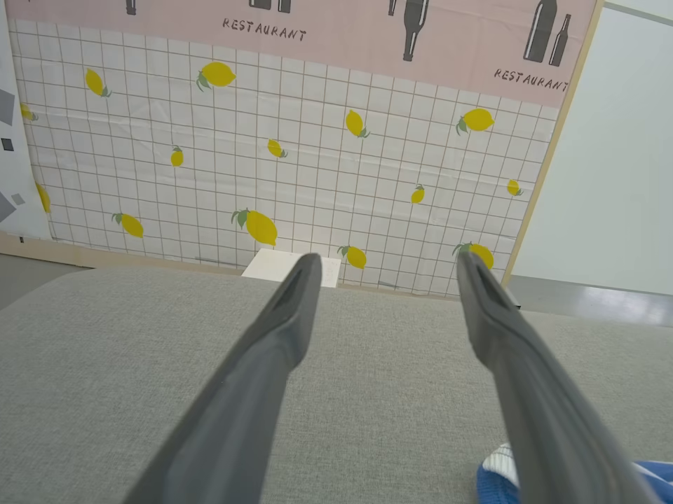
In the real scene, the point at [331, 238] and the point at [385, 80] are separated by 40.2 cm, point to point.
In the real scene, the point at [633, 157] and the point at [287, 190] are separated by 98.5 cm, point to point.
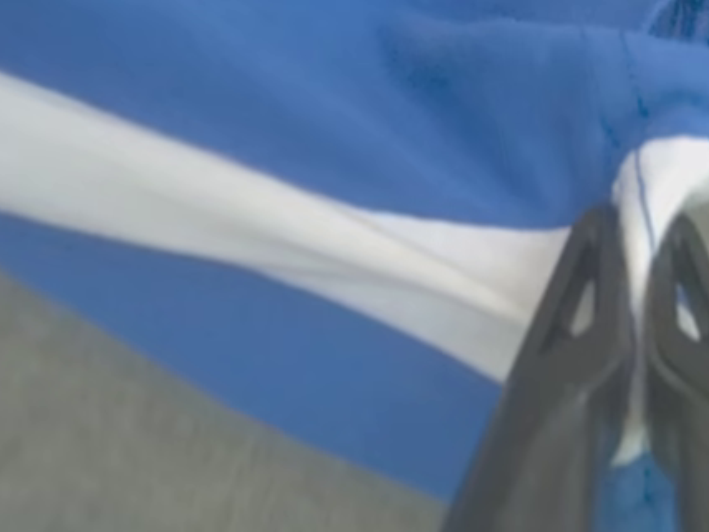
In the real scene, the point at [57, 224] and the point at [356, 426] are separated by 6.8 cm, point to point.
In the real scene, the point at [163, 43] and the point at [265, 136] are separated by 2.7 cm, point to point.
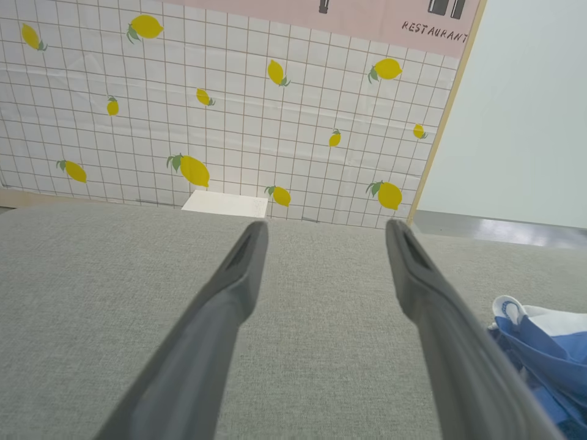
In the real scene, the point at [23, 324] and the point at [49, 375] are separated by 5.8 cm, point to point.
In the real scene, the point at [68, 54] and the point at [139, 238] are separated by 67.7 cm, point to point.
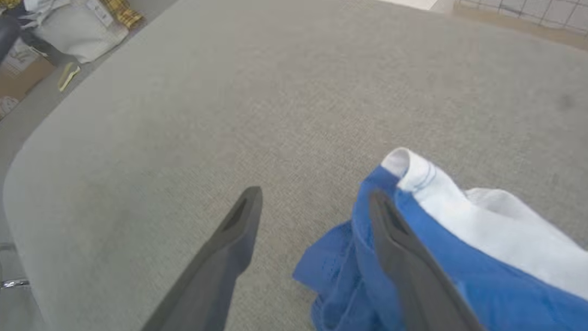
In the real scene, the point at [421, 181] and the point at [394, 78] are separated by 14.4 cm, point to point.
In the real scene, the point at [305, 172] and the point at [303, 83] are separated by 10.2 cm, point to point.
